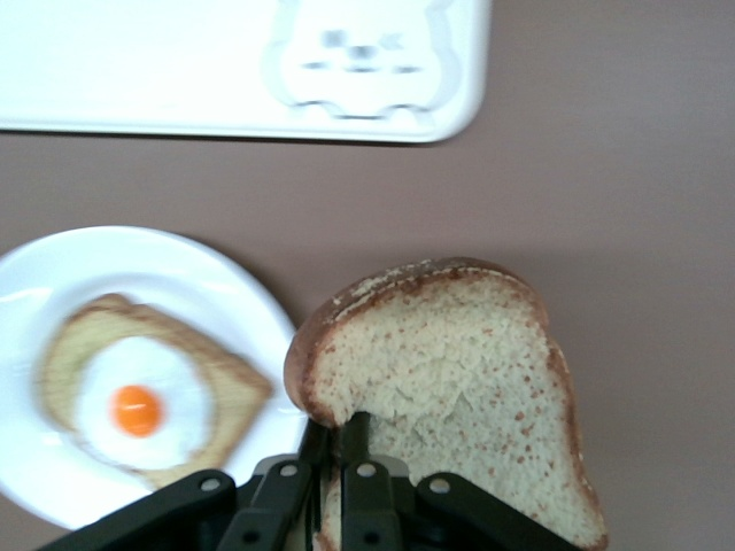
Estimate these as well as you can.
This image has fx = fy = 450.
How far is pixel (x=453, y=253) from where the picture was taken (millimeters)?
=> about 311 millimeters
How far is the pale slice at (x=461, y=379) from where the picture was taken (millimeters)?
=> about 157 millimeters
How far is pixel (x=657, y=410) from where the picture was taken (millimeters)?
=> about 349 millimeters
How far is pixel (x=84, y=380) from where the picture was taken (millimeters)?
=> about 292 millimeters
How far is pixel (x=267, y=218) from where the picture was taken (millimeters)?
=> about 299 millimeters
